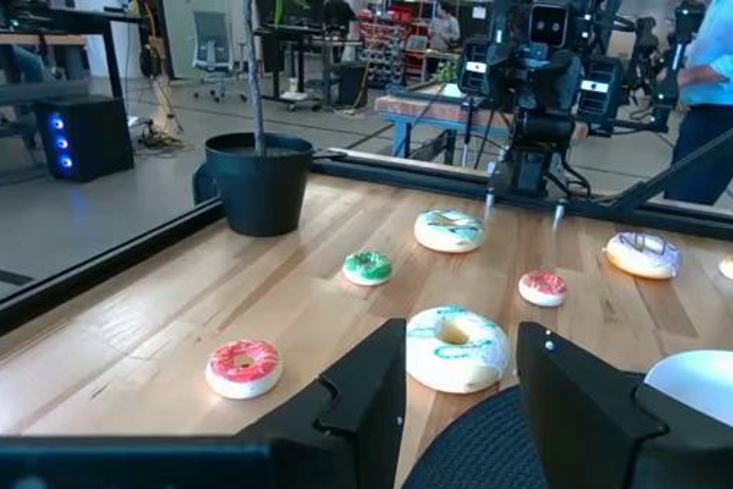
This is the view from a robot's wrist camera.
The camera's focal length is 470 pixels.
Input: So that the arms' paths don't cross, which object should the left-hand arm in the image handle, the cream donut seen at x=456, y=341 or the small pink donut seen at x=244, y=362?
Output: the small pink donut
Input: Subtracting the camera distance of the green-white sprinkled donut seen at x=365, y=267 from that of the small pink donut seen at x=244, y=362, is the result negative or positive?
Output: negative
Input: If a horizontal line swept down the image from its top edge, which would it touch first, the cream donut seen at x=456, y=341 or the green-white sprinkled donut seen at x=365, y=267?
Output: the green-white sprinkled donut
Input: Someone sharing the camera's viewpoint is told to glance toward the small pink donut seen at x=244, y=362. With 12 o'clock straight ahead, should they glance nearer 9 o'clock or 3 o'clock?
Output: 9 o'clock
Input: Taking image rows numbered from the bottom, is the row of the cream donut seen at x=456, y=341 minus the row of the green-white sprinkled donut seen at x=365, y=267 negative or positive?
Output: negative
